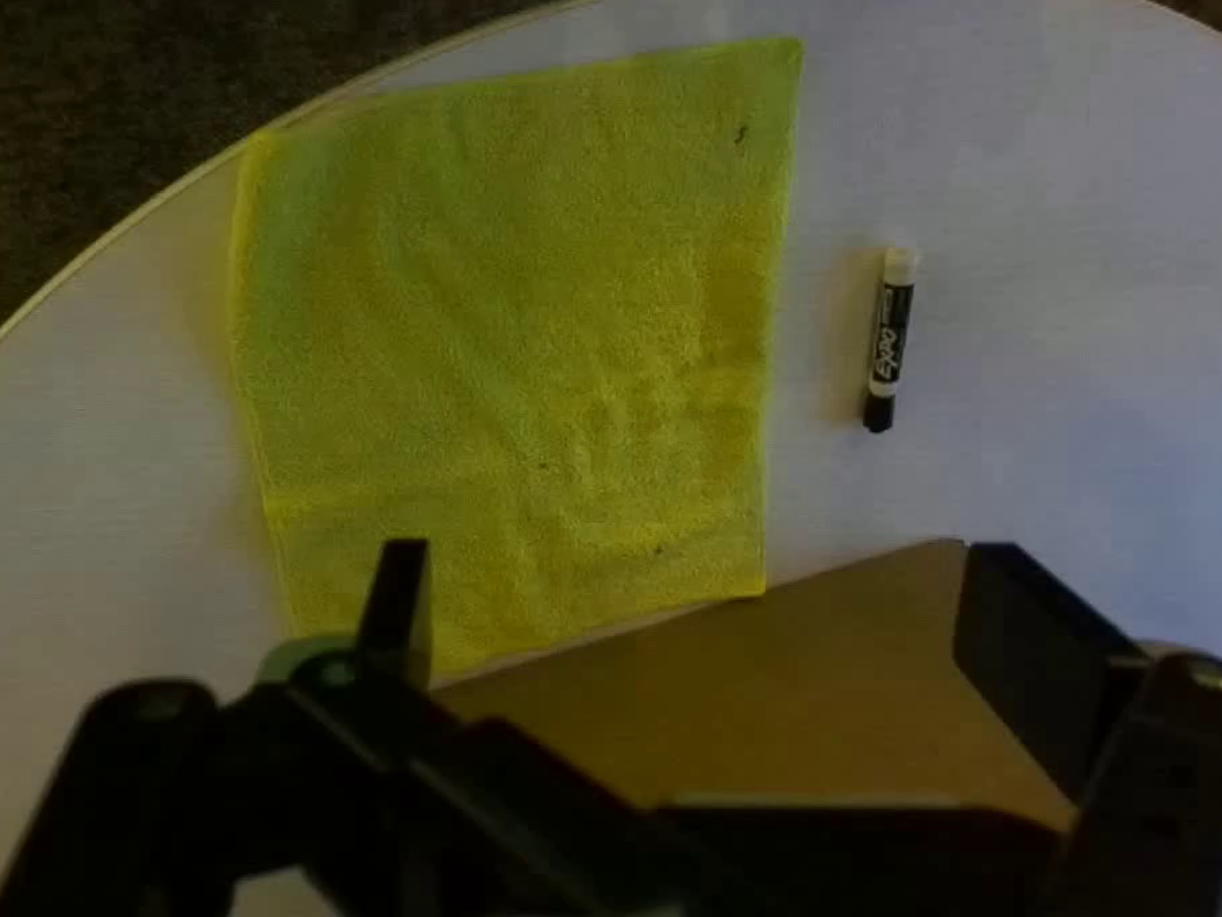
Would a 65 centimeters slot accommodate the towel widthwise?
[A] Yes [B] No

[A]

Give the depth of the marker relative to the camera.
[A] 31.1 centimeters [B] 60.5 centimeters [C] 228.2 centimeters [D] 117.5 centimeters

[B]

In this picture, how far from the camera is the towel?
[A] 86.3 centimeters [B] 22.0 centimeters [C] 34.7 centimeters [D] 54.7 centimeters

[D]

